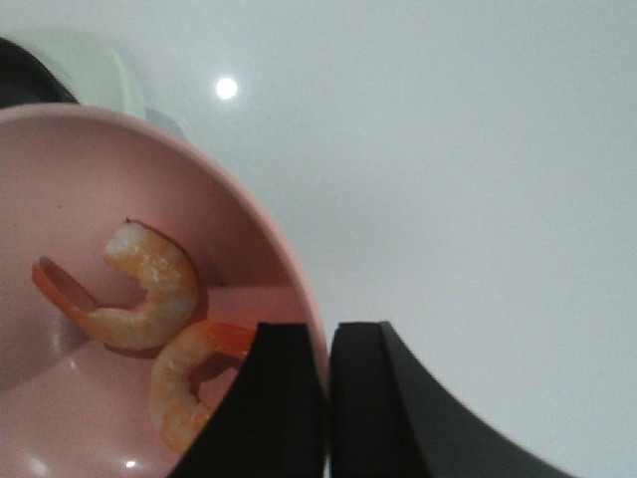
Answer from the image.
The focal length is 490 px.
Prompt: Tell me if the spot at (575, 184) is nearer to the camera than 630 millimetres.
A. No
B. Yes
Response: B

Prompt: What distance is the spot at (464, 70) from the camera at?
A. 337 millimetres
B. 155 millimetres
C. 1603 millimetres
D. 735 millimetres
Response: A

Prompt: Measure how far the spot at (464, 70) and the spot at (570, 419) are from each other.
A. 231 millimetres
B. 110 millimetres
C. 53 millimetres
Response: A

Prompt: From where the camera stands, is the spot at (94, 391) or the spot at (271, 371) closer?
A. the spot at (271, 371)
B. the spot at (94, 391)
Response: A

